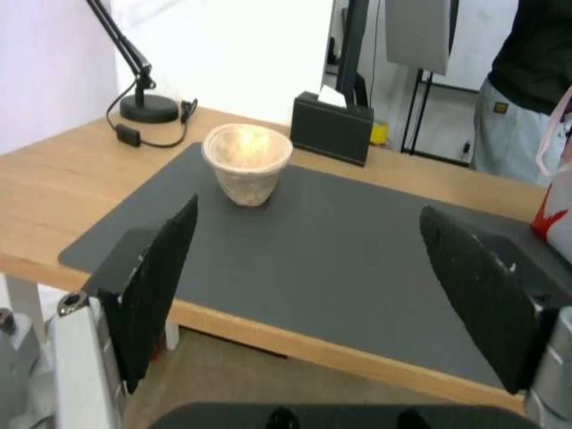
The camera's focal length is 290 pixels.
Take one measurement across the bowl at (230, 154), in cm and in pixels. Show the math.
Physical span ≈ 13.6 cm
Opposite edges: (204, 140), (278, 179)
Span in the image = √((278 - 204)² + (179 - 140)²) = 84 px
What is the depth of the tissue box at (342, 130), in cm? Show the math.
Physical span ≈ 19.3 cm
Opposite edges: (293, 118), (369, 138)
Span in the image = √((369 - 293)² + (138 - 118)²) = 79 px
Distance from the camera = focal length · physical span / span in the image = 290 · 19.3 / 79 = 70.8 cm
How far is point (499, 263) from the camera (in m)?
0.086
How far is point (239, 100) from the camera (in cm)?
91.9
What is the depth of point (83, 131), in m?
0.631
